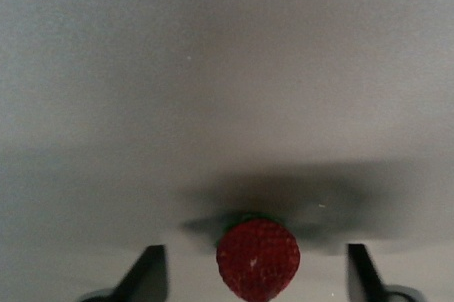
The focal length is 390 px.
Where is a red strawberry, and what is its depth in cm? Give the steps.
Pixel: (258, 252)
Edge pixels: (229, 287), (286, 229)
Span in pixels = sqrt((286 - 229)^2 + (287 - 229)^2) = 81 px
True span ≈ 2.9 cm
Depth = focal length * true span / span in pixels = 390 * 2.9 / 81 = 14.0 cm
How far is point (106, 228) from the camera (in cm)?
15.8
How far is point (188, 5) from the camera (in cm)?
10.5
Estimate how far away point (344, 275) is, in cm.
16.9
